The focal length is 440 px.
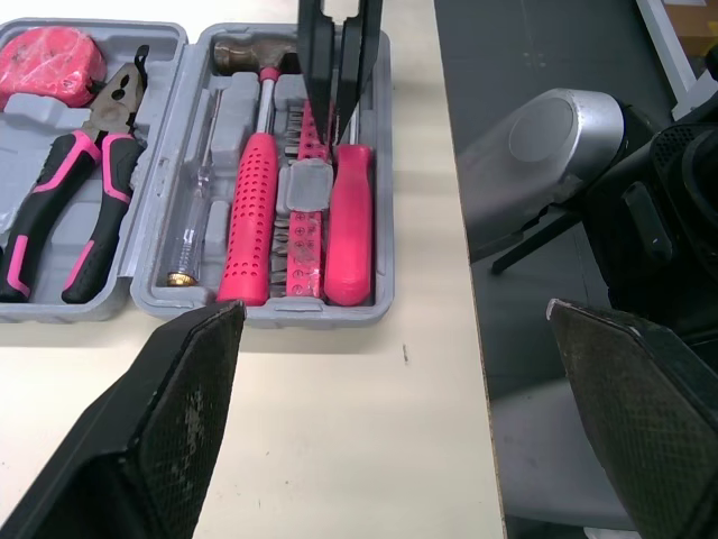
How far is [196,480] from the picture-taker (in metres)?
0.071

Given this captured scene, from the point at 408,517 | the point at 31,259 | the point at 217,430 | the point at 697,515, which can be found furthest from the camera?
the point at 31,259

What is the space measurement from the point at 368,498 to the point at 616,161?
0.970 feet

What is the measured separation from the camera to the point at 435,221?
0.236 m

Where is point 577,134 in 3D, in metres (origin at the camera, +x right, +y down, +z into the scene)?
(0.158, -0.101, 0.324)

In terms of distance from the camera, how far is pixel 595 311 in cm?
8.6

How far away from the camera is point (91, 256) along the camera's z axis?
0.203 metres

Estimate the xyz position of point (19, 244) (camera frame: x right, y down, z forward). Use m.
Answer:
(-0.160, -0.013, 0.204)

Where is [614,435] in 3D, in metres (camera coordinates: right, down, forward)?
(0.044, 0.029, 0.077)

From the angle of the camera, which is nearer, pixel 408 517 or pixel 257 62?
pixel 408 517

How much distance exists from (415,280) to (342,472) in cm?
9.4

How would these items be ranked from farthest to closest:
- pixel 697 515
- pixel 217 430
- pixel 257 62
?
1. pixel 257 62
2. pixel 217 430
3. pixel 697 515

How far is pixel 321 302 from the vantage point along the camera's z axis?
0.195m

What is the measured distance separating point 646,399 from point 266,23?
0.322 metres

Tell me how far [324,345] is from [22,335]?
13.8 cm

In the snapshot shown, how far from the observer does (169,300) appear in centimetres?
19.4

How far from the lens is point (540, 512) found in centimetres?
29.0

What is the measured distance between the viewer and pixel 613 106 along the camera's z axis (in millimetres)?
329

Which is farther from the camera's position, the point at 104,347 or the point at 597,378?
the point at 104,347

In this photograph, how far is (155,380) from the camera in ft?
0.209

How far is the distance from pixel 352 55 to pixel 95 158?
0.499ft

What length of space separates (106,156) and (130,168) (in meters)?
0.014

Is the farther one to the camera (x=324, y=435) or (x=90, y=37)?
(x=90, y=37)
